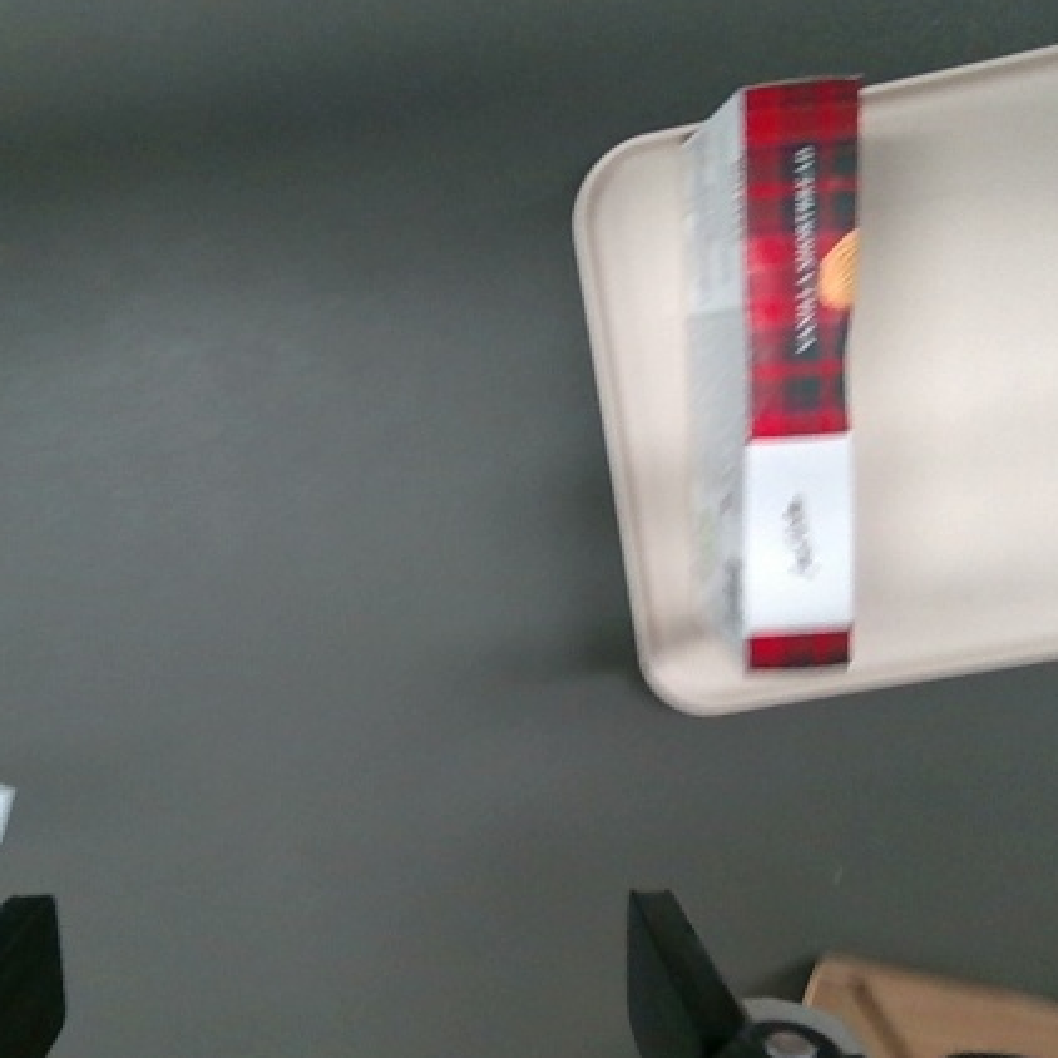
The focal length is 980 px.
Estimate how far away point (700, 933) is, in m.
0.509
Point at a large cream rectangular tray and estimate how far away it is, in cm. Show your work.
Pixel: (1031, 349)
Edges: (881, 85), (973, 669)
Apparent size = √((973 − 881)² + (669 − 85)²) = 591 px
Real size ≈ 27.0 cm
Distance from the camera = focal length × real size / apparent size = 980 × 27.0 / 591 = 44.8 cm
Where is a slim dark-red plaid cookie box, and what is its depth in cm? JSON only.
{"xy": [796, 377], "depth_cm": 38.1}
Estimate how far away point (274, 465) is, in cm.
46.5
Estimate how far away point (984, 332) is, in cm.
43.3
